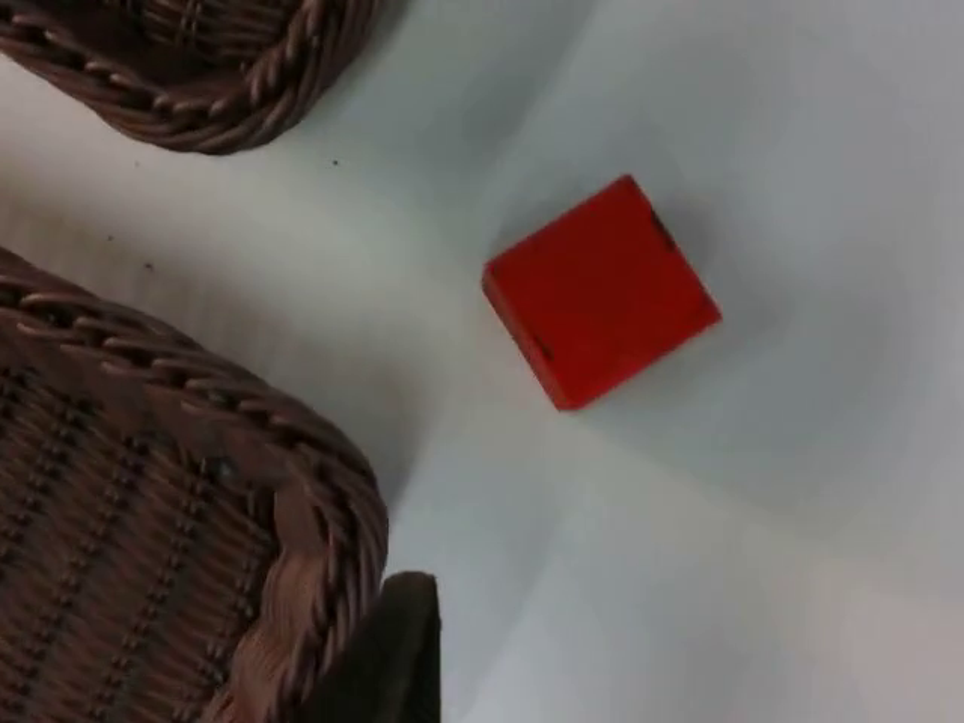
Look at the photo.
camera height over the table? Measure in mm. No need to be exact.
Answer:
305 millimetres
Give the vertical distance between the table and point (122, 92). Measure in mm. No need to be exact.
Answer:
67 millimetres
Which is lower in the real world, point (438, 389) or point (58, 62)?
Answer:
point (438, 389)
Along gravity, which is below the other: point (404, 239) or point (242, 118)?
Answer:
point (404, 239)
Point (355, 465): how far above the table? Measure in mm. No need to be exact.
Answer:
63 millimetres
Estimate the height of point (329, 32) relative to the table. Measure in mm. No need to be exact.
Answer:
67 millimetres
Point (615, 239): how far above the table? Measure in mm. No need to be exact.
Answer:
47 millimetres
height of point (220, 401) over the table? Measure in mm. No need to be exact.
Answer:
62 millimetres
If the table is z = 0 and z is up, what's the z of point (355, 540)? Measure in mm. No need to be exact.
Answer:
66 millimetres
